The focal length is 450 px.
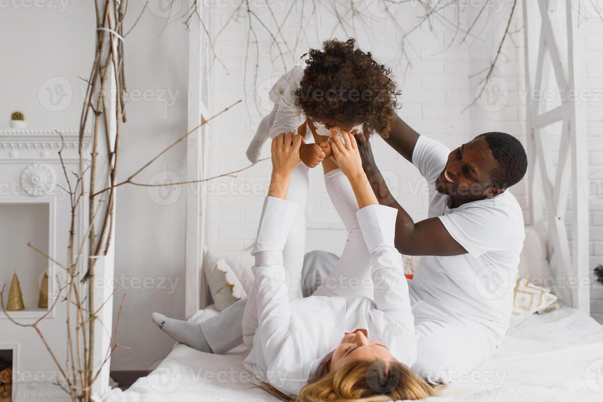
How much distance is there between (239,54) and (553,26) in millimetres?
1720

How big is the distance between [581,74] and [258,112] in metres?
1.67

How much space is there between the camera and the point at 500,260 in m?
1.48

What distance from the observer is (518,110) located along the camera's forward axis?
278 centimetres

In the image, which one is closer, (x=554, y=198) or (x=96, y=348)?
(x=96, y=348)

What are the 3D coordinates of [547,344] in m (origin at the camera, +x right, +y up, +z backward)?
(0.97, -0.57, -1.79)

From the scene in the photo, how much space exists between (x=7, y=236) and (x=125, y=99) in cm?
85

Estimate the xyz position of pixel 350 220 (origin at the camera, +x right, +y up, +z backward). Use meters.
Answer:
(0.15, -0.06, -1.43)

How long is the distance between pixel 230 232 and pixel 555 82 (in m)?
2.22

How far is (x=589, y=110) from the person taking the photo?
2711mm

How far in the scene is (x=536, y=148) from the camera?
8.65ft

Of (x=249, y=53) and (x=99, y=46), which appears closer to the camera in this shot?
(x=99, y=46)

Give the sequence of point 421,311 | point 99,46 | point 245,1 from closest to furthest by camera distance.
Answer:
1. point 99,46
2. point 421,311
3. point 245,1

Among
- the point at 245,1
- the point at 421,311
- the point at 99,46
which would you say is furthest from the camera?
the point at 245,1

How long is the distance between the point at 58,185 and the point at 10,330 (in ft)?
2.47

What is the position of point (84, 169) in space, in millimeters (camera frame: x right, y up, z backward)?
(-863, 127, -1811)

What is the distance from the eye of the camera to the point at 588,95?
2516 millimetres

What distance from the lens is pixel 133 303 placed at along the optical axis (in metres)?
2.24

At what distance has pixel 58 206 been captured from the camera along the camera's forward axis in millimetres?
1855

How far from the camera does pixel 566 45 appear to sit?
2.46 m

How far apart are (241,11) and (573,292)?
7.69 feet

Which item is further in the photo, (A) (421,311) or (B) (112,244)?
(A) (421,311)

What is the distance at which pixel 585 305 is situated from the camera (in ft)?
7.41
